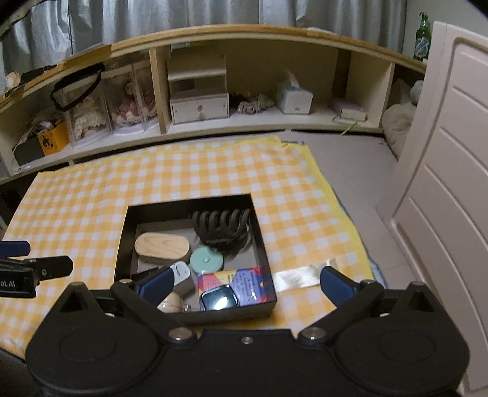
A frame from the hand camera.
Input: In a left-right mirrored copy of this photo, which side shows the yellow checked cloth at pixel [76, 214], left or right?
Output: right
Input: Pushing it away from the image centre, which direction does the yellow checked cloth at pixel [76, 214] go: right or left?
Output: left
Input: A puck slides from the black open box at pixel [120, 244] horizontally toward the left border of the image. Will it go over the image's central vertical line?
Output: no
